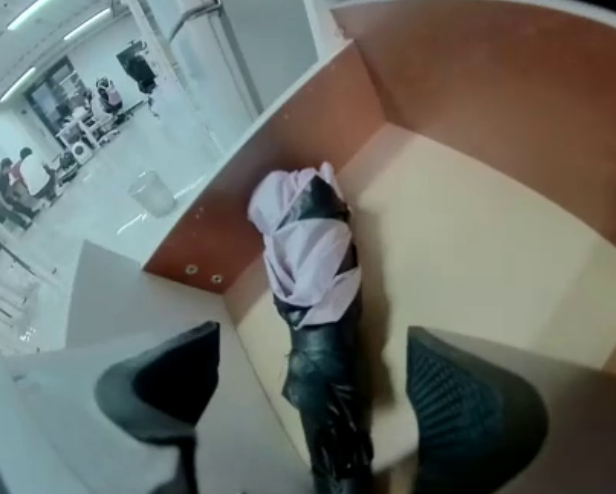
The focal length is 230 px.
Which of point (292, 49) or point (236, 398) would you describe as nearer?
point (236, 398)

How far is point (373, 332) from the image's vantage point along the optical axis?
15.8 centimetres

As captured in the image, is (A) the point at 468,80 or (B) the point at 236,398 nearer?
(A) the point at 468,80

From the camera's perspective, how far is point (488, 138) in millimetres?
135

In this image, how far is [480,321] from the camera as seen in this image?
13.1 cm

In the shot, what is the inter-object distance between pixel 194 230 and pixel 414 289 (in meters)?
0.175

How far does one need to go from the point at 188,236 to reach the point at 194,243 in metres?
0.010

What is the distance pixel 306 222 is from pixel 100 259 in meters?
0.167

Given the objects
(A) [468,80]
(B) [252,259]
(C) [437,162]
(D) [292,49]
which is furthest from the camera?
(D) [292,49]

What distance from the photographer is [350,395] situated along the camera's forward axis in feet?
0.386

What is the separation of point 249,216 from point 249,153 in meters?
0.050

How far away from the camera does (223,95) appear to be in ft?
0.955

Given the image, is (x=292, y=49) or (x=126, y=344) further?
(x=292, y=49)

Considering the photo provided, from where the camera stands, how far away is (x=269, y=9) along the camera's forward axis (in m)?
0.234

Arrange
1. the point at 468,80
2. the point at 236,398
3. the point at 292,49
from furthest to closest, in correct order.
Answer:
1. the point at 292,49
2. the point at 236,398
3. the point at 468,80

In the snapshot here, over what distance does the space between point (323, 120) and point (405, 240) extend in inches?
4.68

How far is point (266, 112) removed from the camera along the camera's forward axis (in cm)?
15.5

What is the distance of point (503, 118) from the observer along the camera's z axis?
0.110m

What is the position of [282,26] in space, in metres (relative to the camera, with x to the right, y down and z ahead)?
(-0.041, -0.335, 0.260)

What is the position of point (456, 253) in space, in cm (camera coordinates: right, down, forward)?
(10.5, 0.7, 15.0)

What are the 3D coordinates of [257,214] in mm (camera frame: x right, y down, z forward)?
(-38, -24, 170)

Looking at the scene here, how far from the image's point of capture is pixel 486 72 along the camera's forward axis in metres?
0.091

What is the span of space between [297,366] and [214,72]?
0.364m
